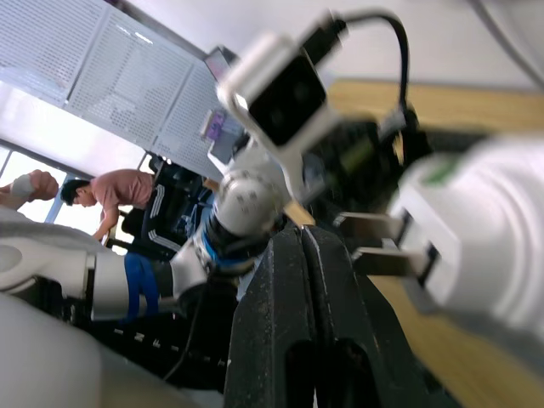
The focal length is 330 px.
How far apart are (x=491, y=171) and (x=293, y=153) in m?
0.109

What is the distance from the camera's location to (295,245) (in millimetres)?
81

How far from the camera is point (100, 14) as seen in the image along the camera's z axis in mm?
1292

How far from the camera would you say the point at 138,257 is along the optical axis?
35.0 centimetres

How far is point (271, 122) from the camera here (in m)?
0.176

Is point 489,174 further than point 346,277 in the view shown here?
Yes

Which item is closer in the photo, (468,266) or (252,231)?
(468,266)

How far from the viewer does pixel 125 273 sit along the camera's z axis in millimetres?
322

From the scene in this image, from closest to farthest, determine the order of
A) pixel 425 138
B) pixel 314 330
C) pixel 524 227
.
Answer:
pixel 314 330 → pixel 524 227 → pixel 425 138

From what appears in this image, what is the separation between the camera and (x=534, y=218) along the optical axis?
8.3cm

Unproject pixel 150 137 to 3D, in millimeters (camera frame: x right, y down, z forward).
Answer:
(-559, -294, 1511)

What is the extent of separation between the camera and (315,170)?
0.181 metres

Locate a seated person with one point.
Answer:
[111, 191]

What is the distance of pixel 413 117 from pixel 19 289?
309mm

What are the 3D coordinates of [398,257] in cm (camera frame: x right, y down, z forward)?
(4.1, 1.8, 10.8)

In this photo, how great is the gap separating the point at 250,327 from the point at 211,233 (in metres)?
0.265

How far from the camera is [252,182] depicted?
0.908 feet

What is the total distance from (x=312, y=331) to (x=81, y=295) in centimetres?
29.7
